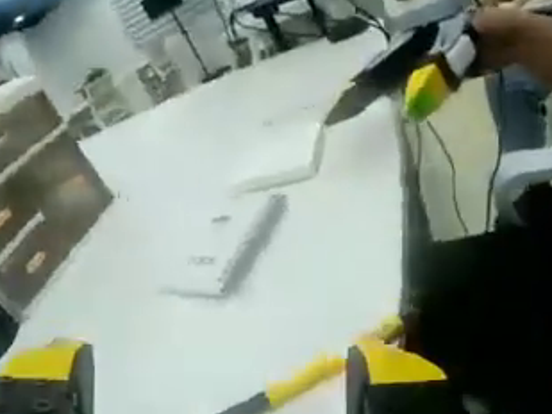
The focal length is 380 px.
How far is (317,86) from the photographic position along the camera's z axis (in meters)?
0.561

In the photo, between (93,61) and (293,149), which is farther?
(93,61)

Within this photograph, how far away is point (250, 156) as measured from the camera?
41.9 cm

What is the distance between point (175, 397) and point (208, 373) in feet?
0.085

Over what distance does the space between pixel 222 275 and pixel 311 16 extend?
1.986 m

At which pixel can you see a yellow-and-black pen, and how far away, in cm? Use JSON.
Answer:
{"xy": [288, 388], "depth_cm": 18.3}

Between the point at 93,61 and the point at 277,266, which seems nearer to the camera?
the point at 277,266

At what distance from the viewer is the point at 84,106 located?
3.508 metres

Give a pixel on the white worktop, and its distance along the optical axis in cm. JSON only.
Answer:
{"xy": [177, 359], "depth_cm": 23.8}

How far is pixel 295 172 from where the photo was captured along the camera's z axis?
1.167ft

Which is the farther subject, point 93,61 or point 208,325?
point 93,61

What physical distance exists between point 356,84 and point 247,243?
0.554 ft

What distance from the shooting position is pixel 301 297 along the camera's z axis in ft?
0.792

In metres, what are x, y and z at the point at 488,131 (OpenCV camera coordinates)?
(0.940, -0.300, 1.437)

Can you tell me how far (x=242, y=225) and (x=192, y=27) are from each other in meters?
5.139

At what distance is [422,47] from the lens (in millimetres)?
308

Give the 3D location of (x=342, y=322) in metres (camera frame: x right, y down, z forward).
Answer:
(0.040, 0.067, 0.213)

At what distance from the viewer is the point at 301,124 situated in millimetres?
427

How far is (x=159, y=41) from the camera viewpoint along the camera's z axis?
478.1 centimetres
